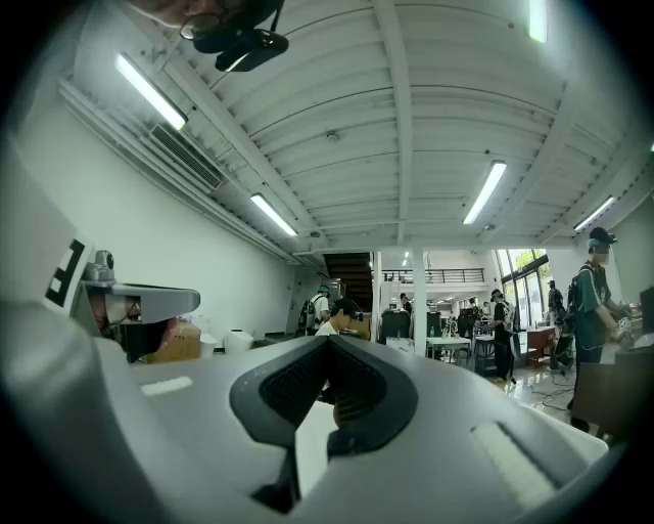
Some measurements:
what is distance of pixel column 345, row 139 to the camera
Give it in m. Answer in a sentence.
Answer:
Pixel column 345, row 139 sits about 1.38 m away.
what is distance of pixel column 409, row 319 to the camera
Give it in m. Answer in a sentence.
Answer:
Pixel column 409, row 319 sits about 2.78 m away.
what is distance of pixel column 420, row 226 to the camera
Give it in m. Answer in a sentence.
Answer:
Pixel column 420, row 226 sits about 2.64 m away.
what is distance of pixel column 331, row 128 to the camera
Give it in m. Answer in a sentence.
Answer:
Pixel column 331, row 128 sits about 1.27 m away.
what is distance of pixel column 389, row 135 to the camera
Give it in m. Answer in a sentence.
Answer:
Pixel column 389, row 135 sits about 1.26 m away.
what is distance of pixel column 382, row 191 to the camera
Give it in m. Answer in a sentence.
Answer:
Pixel column 382, row 191 sits about 2.02 m away.
Pixel column 213, row 273 — depth? Give it in m. Tell me briefly.
Answer:
Roughly 2.40 m from the viewpoint.
